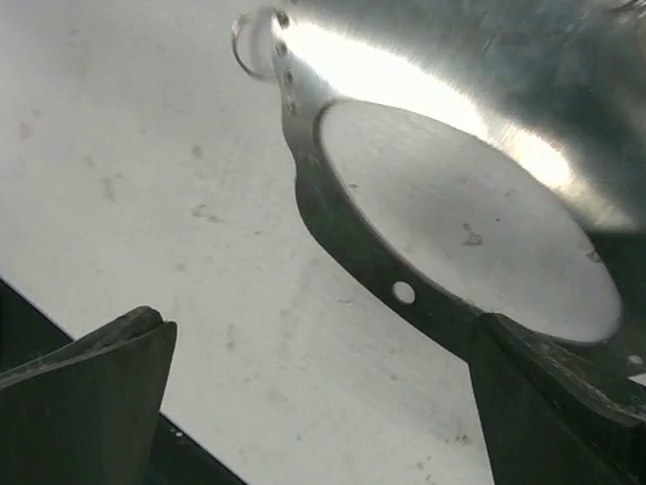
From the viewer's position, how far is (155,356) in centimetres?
13.8

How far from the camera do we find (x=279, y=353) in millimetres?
248

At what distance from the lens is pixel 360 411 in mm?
233

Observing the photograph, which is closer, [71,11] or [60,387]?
[60,387]

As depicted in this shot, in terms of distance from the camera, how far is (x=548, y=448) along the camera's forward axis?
0.10 m

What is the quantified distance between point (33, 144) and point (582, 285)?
261 mm

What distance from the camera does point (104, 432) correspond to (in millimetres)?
107

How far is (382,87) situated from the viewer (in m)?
0.18

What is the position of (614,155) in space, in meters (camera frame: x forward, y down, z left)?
(0.154, -0.023, -0.079)

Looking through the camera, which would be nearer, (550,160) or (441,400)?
(550,160)

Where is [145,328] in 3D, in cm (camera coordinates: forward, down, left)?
(13.0, 1.9, 4.0)

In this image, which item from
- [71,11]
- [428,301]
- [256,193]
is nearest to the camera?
[428,301]

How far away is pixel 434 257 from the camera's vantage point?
0.19 metres

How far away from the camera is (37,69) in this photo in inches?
10.64

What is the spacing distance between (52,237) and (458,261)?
8.84 inches

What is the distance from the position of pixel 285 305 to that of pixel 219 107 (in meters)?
0.08

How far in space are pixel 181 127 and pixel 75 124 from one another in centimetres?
6.8

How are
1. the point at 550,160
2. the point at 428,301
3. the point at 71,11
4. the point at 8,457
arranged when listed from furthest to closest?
the point at 71,11 → the point at 428,301 → the point at 550,160 → the point at 8,457

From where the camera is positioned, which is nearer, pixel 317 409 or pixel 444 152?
pixel 444 152

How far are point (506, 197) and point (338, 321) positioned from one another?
0.08m

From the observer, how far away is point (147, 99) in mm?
239

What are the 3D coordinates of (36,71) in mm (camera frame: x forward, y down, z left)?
(271, -80, 135)

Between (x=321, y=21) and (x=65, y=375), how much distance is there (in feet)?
0.45
